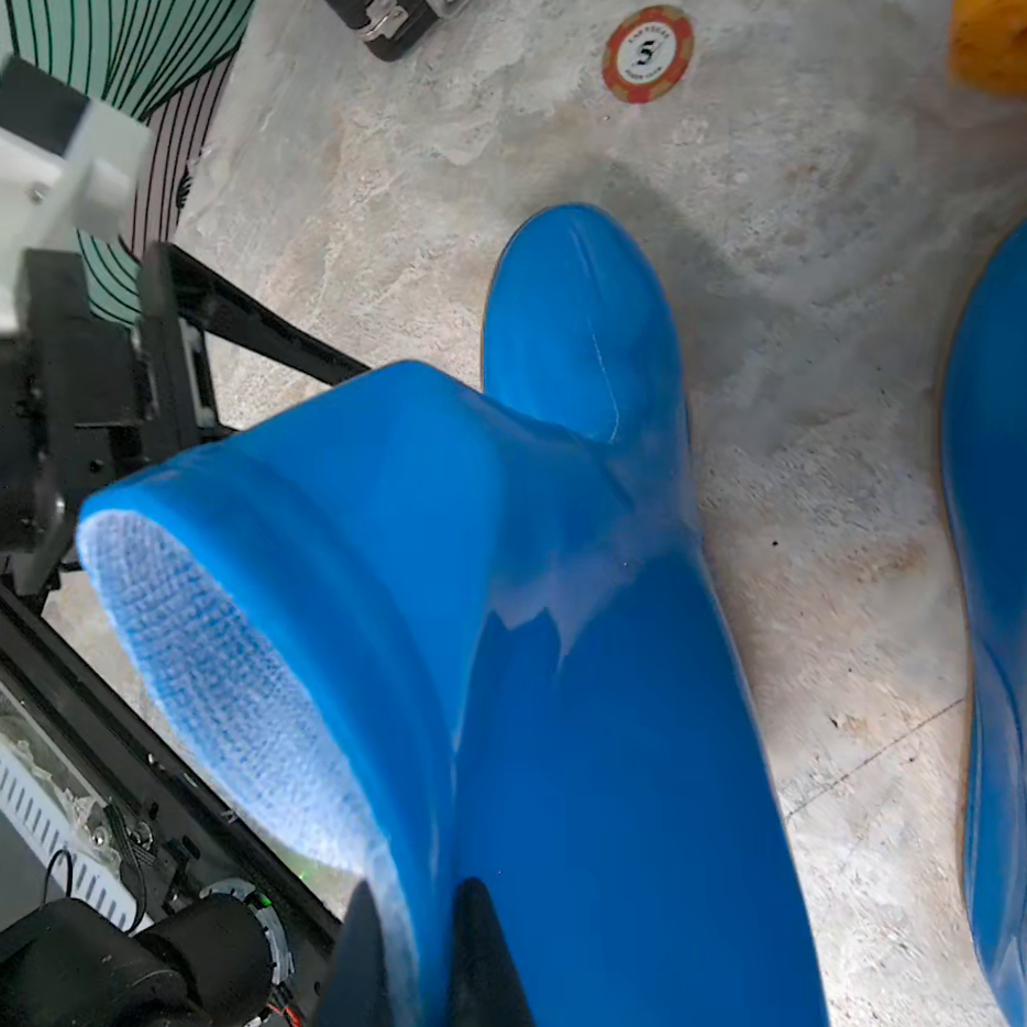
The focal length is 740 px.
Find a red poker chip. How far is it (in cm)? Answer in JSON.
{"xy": [656, 41], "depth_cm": 32.9}
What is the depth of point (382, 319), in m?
0.39
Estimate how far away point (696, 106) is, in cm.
31.9
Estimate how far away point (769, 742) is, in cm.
28.8
